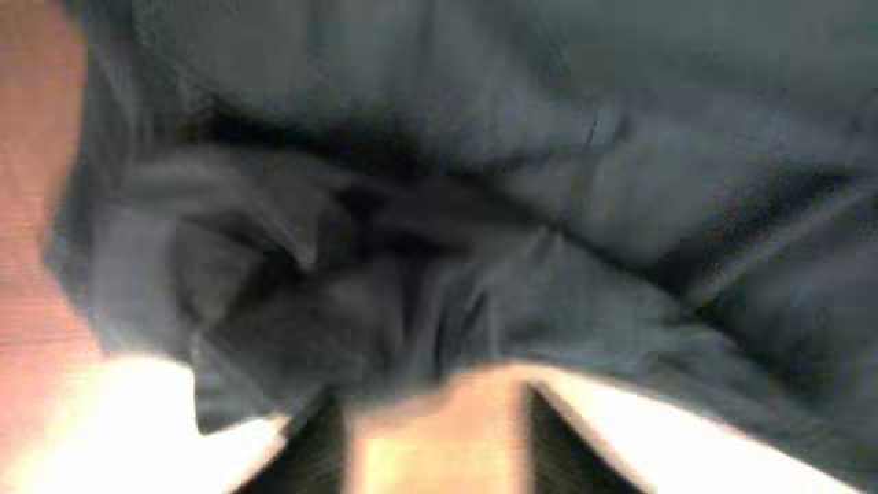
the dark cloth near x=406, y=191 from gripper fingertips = 10 cm
